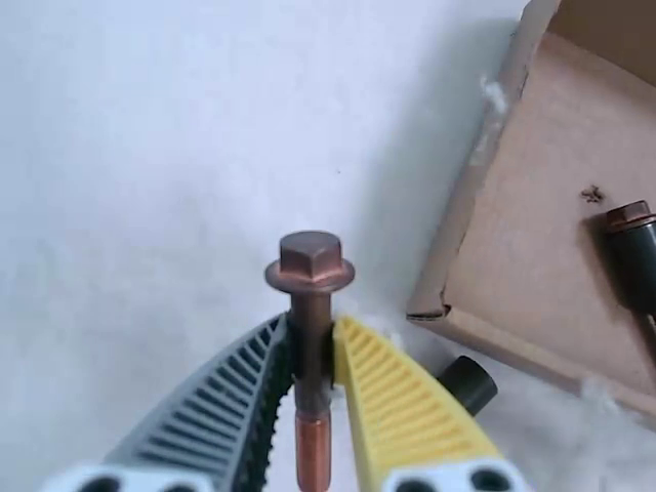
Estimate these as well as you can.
A string stretched from the cardboard box @ (463, 215) to the copper bolt @ (310, 269) would measure 0.084 metres.
The estimated depth of the copper bolt @ (310, 269) from the camera is 0.105 metres.
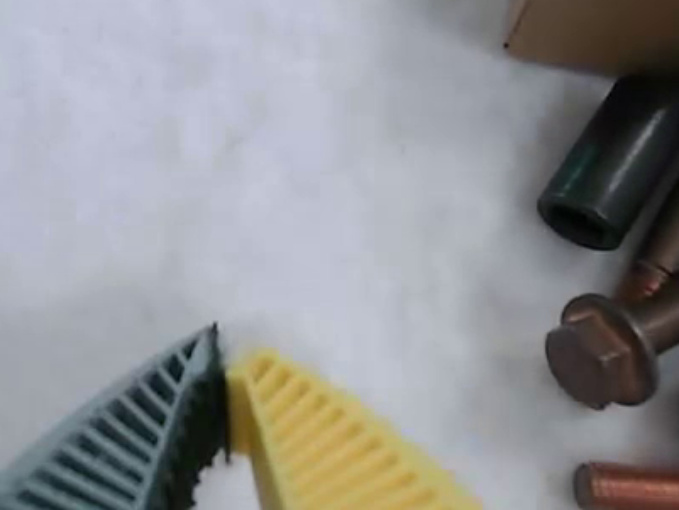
A string stretched from the dark loose sleeve @ (613, 182) to the surface at (598, 232) would measure 0.012 metres.
The estimated depth of the surface at (46, 56) from the camera is 0.181 metres.
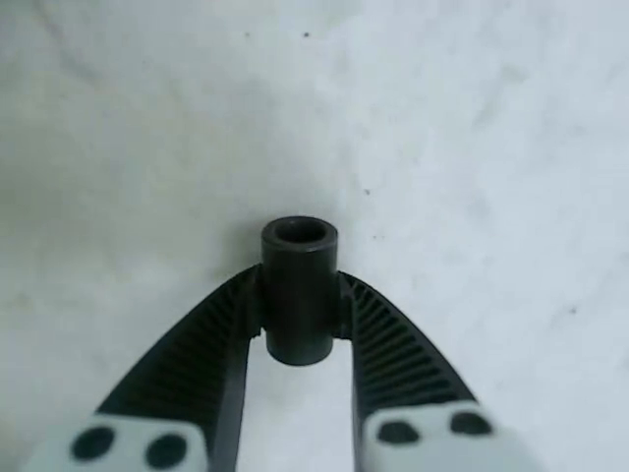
A string stretched from the black sleeve @ (300, 247) to the surface at (526, 64) would measure 0.076 metres.
The estimated depth of the surface at (98, 224) from the camera is 0.129 metres.
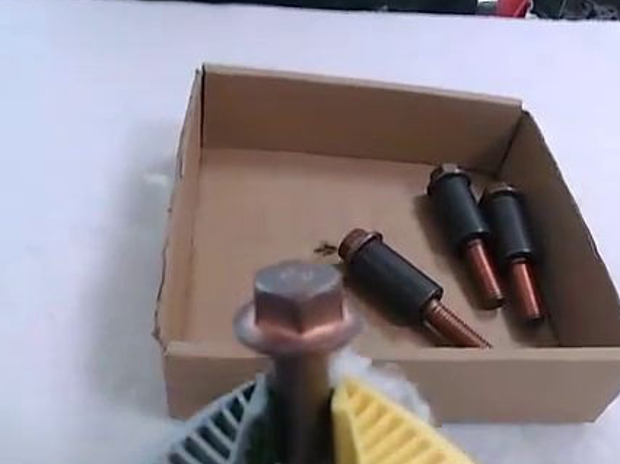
A string stretched from the surface at (56, 228) to the coppery flanged hex bolt @ (298, 312) would measure 0.219 metres.
The estimated depth of the surface at (286, 270) from the camera is 0.114 metres.
